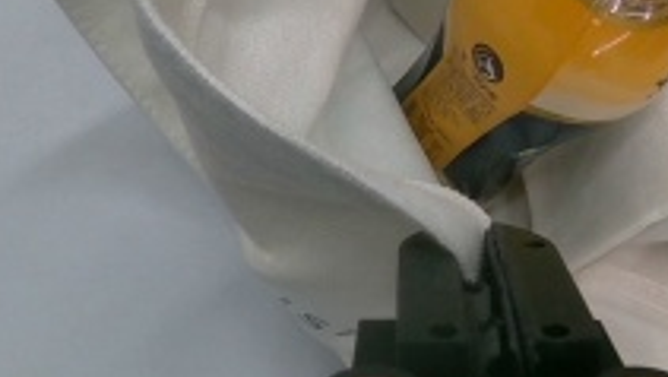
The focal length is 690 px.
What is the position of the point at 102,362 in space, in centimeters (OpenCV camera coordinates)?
(-7.7, 5.9, 23.5)

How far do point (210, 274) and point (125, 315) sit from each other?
0.103ft

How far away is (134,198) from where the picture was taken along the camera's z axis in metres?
0.252

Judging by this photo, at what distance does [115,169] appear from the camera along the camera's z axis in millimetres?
254

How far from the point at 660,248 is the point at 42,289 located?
0.689 feet

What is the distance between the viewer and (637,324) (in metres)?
0.223

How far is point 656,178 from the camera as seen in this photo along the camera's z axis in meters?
0.190

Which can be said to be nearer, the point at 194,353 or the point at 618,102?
the point at 618,102

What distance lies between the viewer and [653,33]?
154mm

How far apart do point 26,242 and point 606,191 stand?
0.626ft

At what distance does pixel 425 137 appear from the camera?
0.721 ft

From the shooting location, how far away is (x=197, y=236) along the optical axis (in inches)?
9.91

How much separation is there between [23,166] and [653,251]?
21.9cm

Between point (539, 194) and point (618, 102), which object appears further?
point (539, 194)

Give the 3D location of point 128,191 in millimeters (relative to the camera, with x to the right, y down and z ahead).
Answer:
(-72, 2, 252)

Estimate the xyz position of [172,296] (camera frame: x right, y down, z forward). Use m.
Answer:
(-0.056, 0.038, 0.245)

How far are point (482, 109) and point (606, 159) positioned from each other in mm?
53

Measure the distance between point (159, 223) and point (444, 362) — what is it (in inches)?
7.44

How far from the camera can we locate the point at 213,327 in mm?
244

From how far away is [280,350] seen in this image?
246 mm
